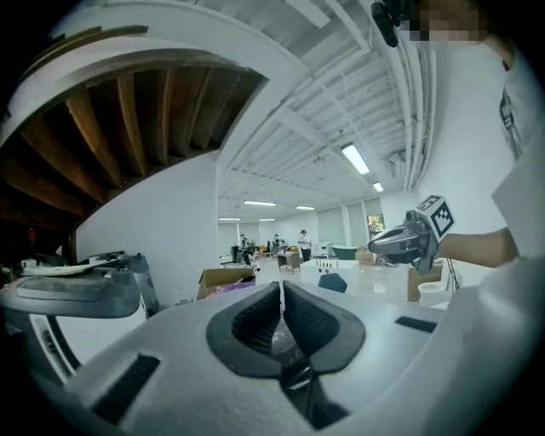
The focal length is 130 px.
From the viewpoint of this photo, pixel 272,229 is 6.014 m away.
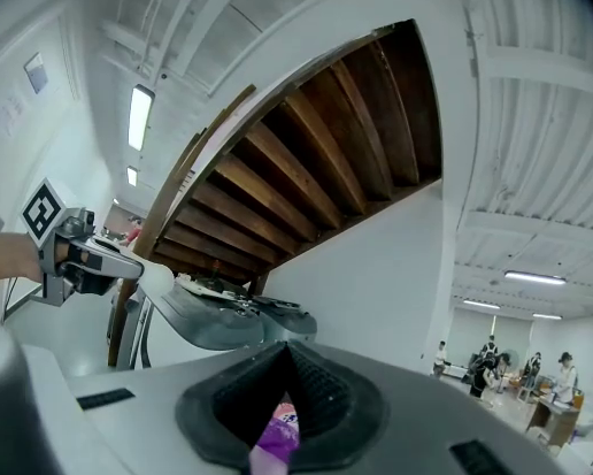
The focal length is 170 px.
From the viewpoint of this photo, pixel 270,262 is 1.996 m away.
